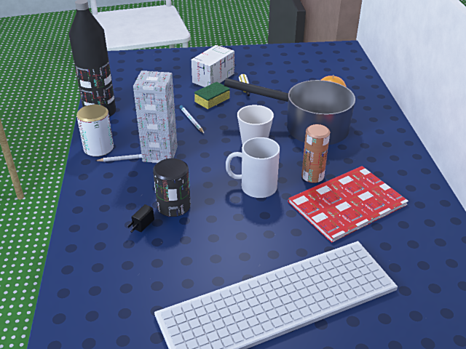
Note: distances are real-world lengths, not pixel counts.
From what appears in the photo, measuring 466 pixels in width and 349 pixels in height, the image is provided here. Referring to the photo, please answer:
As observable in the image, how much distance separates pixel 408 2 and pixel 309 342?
95.1 cm

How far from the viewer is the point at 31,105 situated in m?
3.010

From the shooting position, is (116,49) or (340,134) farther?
(116,49)

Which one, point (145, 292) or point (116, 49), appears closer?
point (145, 292)

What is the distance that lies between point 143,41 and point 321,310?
1885 millimetres

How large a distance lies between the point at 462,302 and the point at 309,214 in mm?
345

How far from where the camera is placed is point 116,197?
1260 millimetres

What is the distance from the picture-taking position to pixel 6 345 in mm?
1840

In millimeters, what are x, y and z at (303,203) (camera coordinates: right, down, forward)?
(156, 63, 1229)

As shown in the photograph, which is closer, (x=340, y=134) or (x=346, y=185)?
(x=346, y=185)

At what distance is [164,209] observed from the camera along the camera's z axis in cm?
119.5

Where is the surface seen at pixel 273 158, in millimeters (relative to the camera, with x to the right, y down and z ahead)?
(87, -35, 1201)

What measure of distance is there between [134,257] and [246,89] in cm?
55.0

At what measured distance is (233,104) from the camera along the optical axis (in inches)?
61.93

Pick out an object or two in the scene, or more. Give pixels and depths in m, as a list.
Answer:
- mug (258, 169): 1.210 m
- pen (120, 158): 1.362 m

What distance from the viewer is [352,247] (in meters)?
1.117

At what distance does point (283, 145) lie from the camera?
142.0 centimetres

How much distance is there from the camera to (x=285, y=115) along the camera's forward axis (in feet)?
5.018
